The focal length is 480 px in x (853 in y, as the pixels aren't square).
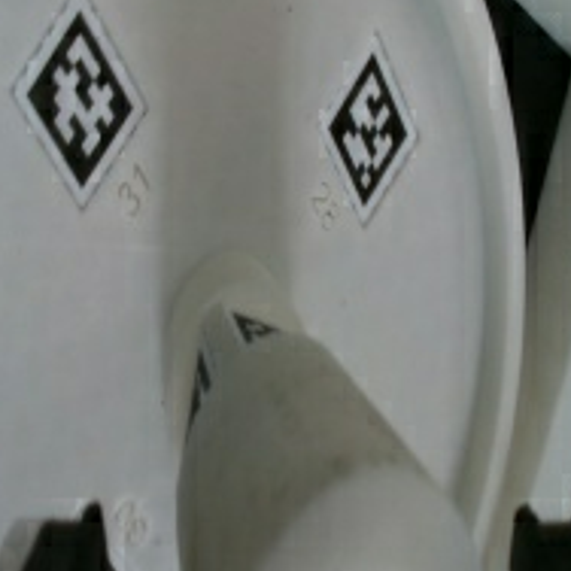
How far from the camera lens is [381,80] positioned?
0.512 feet

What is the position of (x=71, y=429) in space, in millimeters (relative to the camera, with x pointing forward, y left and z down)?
(143, 64, 24)

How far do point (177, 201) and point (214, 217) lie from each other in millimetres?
11

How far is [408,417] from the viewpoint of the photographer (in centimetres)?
17.4

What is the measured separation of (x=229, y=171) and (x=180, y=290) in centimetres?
2.5

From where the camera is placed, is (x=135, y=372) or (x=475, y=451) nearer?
(x=135, y=372)

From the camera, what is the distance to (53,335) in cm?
13.9

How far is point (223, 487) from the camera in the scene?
0.242 feet

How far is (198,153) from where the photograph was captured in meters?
0.144

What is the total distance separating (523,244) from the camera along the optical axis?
0.165 meters

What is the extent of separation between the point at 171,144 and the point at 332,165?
51mm

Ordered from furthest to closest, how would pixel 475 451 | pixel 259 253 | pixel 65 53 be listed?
pixel 475 451 > pixel 259 253 > pixel 65 53

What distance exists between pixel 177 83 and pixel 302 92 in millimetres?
38

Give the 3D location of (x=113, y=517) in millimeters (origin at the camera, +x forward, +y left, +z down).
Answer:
(150, 54, 41)

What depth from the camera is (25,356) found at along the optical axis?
0.137 m

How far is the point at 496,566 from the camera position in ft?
0.566

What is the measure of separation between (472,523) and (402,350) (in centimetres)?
4.5

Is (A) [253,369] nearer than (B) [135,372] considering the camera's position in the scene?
Yes

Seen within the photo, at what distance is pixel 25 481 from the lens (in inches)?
5.57

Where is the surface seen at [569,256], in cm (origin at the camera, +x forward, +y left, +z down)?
(17.1, -9.9, -0.6)

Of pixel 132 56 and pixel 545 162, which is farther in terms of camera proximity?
pixel 545 162

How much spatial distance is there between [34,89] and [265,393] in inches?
3.57

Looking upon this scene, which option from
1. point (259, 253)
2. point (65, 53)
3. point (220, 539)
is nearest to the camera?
point (220, 539)
